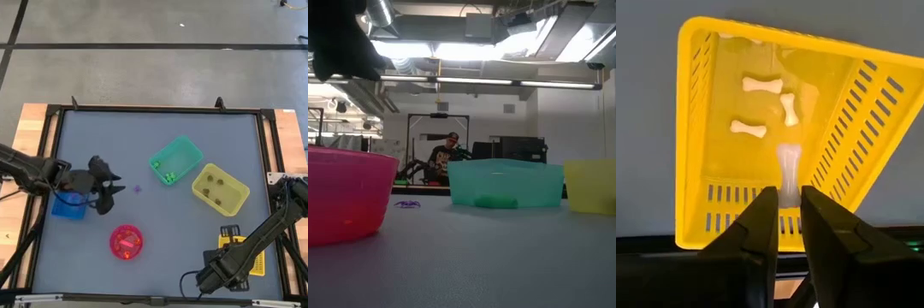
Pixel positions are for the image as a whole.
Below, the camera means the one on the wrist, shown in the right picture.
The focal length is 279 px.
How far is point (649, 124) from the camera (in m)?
0.195
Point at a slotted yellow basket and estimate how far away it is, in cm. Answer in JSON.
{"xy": [791, 137], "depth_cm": 21.0}
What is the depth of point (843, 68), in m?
0.177
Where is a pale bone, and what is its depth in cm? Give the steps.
Pixel: (788, 175)
Endpoints: (789, 144), (789, 207)
Size in pixels = 207 - 144 = 63 px
Physical size: about 2.5 cm
Depth = focal length * physical size / size in pixels = 279 * 2.5 / 63 = 11.1 cm
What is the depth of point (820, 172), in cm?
21.8
